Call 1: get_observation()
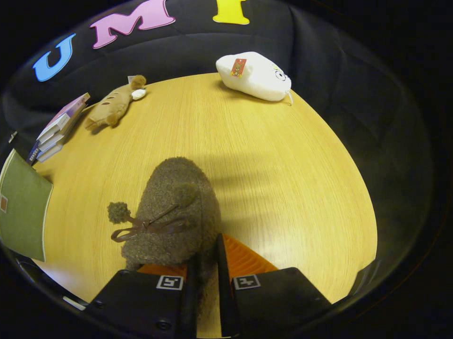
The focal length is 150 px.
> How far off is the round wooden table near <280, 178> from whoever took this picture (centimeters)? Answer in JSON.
{"answer_cm": 20.9}
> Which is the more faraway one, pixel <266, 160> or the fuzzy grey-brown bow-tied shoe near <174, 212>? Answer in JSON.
{"answer": "pixel <266, 160>"}
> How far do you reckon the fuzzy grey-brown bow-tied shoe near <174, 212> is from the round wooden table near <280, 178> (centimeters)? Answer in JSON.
{"answer_cm": 15.3}
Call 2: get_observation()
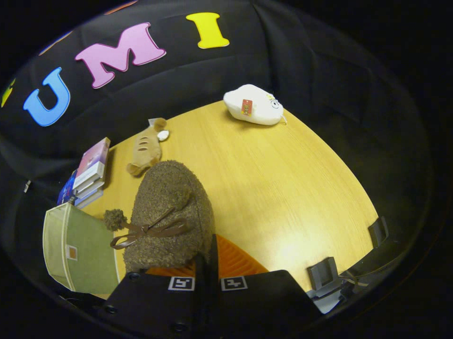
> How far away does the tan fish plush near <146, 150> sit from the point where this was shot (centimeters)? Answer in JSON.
{"answer_cm": 43.6}
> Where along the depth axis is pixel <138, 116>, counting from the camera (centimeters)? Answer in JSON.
{"answer_cm": 63.3}
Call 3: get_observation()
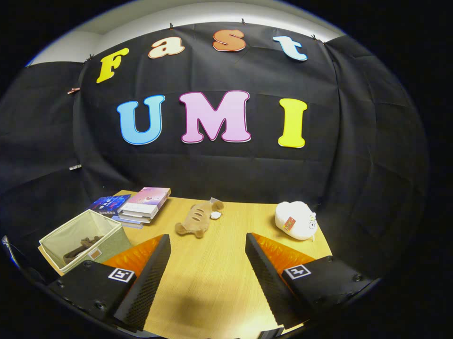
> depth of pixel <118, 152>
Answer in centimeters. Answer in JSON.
{"answer_cm": 83.5}
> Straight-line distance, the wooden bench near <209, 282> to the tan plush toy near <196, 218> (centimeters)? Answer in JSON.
{"answer_cm": 29.0}
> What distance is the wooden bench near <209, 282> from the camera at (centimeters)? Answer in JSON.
{"answer_cm": 31.9}
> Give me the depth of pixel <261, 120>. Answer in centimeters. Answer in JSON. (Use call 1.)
{"answer_cm": 28.8}
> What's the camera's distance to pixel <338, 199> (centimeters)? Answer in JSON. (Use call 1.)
{"answer_cm": 18.3}
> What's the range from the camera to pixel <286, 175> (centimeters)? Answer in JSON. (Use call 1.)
{"answer_cm": 21.2}
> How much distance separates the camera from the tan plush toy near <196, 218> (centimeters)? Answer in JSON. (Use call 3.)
{"answer_cm": 55.6}
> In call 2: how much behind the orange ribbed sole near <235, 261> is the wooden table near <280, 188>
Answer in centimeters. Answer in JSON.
{"answer_cm": 24.7}
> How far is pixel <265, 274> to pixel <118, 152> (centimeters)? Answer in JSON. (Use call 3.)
{"answer_cm": 107.7}
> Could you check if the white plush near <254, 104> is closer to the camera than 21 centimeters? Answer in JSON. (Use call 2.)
{"answer": false}
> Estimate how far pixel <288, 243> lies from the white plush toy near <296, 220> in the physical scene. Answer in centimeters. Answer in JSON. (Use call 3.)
{"answer_cm": 11.6}
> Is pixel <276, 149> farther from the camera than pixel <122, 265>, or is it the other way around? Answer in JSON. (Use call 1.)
{"answer": "pixel <276, 149>"}
